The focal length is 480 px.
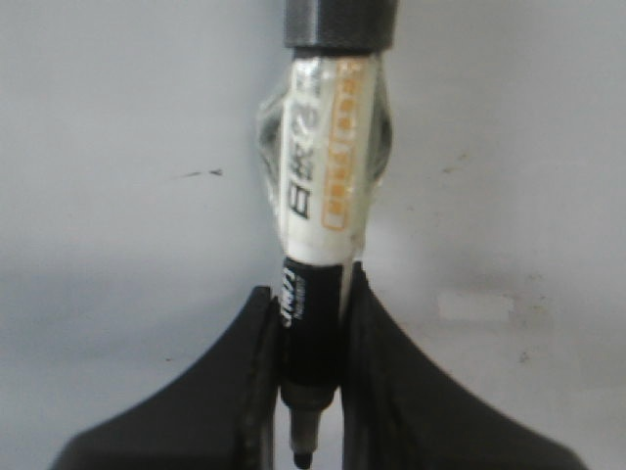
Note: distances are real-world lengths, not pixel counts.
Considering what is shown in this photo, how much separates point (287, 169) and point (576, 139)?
6.7cm

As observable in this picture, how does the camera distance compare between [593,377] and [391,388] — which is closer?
[391,388]

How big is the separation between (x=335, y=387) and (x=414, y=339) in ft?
0.126

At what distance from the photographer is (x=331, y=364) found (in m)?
0.100

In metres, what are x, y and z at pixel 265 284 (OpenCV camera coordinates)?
(-0.013, 0.018, 0.129)

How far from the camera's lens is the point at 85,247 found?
0.123 meters

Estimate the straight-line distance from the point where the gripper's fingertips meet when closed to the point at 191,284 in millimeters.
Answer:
37

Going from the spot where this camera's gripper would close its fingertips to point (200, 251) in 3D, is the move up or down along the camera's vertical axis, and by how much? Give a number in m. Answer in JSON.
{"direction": "up", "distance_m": 0.024}

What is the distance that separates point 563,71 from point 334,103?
0.181 ft

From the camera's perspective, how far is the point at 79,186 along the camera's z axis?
4.55 inches

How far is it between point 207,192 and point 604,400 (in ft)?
0.435

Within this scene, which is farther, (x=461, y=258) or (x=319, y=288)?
(x=461, y=258)

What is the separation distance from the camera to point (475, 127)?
0.354 feet

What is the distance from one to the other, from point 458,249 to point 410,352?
0.151 feet

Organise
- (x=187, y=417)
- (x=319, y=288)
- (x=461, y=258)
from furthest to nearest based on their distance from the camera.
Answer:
(x=461, y=258) → (x=319, y=288) → (x=187, y=417)

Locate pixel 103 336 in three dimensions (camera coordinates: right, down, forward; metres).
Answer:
(-0.059, 0.034, 0.137)

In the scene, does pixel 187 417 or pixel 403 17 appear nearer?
pixel 187 417

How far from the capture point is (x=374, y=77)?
0.261 feet

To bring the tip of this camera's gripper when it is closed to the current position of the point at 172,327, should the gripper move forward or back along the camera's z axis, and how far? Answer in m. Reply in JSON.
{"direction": "forward", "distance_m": 0.019}

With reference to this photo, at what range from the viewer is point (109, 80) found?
0.104 meters

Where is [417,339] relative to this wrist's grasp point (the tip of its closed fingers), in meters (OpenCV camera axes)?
(0.029, 0.001, 0.017)

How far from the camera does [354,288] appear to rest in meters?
0.113

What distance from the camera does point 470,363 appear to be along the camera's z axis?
0.136 metres

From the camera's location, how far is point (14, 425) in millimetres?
154

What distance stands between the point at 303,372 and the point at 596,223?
7.9 centimetres

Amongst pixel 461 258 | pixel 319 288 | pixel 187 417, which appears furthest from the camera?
pixel 461 258

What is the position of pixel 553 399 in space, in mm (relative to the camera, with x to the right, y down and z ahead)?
(71, 54, 144)
